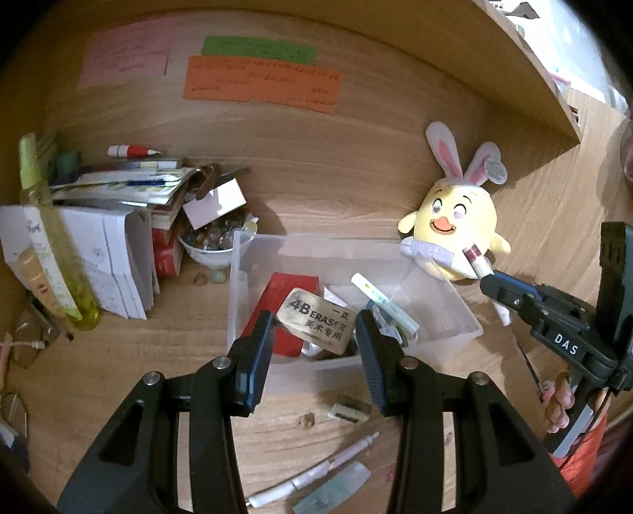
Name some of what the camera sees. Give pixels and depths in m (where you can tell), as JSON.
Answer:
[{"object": "red box", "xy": [283, 295]}, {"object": "clear plastic bin", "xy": [447, 301]}, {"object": "green bottle", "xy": [52, 237]}, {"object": "small eraser", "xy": [348, 409], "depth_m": 0.180}]

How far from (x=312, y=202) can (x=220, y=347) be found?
0.26 meters

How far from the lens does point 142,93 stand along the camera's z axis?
20.0cm

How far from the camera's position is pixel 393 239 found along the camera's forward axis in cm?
48.8

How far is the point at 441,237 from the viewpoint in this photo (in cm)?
35.2

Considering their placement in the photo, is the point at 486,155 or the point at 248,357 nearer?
the point at 248,357

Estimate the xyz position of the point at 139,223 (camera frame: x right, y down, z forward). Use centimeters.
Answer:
(-17.1, -3.1, 18.9)

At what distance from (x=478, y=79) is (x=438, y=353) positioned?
1.371 feet

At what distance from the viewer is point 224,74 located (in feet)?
0.75

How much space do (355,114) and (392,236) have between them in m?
0.26

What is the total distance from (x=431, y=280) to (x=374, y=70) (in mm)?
314

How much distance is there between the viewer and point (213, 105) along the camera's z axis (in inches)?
9.85

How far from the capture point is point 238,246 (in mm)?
239

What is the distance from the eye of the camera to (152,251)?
8.96 inches

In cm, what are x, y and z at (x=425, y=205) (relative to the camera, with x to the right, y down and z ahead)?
(19.6, -9.1, 40.1)

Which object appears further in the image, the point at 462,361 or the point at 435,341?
the point at 462,361

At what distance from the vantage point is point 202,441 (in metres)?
0.04

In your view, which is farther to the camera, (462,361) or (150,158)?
(462,361)
